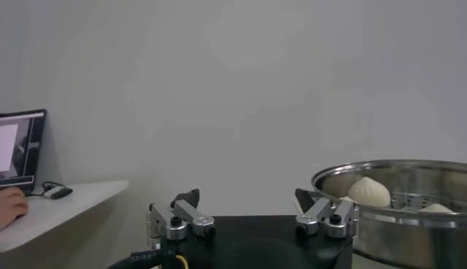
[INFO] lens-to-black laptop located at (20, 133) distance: 67.4 centimeters
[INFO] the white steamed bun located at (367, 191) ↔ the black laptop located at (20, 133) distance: 90.2 centimeters
